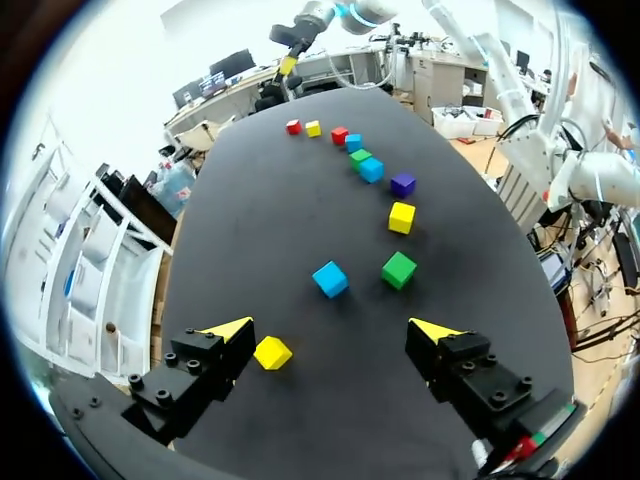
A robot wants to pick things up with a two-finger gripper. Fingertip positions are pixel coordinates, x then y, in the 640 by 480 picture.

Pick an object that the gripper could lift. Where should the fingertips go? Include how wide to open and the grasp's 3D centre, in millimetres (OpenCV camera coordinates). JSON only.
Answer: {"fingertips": [[380, 253], [421, 292]], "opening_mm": 79, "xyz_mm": [92, 36, 265]}

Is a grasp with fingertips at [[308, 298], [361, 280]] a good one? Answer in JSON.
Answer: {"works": true}

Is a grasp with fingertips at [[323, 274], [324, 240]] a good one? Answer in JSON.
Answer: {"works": false, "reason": "finger_hits_object"}

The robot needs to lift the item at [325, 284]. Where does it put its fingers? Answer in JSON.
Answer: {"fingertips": [[316, 296], [347, 271]]}

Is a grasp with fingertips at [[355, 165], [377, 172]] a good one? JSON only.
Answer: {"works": false, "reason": "too_narrow"}

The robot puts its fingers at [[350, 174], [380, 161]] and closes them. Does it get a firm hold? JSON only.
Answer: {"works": true}

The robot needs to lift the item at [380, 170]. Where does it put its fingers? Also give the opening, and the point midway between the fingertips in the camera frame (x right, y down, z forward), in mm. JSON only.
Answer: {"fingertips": [[346, 174], [386, 164]], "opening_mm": 83, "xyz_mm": [70, -145, 381]}

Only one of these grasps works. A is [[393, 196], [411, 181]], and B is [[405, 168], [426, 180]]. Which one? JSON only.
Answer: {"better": "A", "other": "misses"}

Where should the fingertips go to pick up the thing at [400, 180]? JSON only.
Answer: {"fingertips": [[385, 179], [419, 200]]}

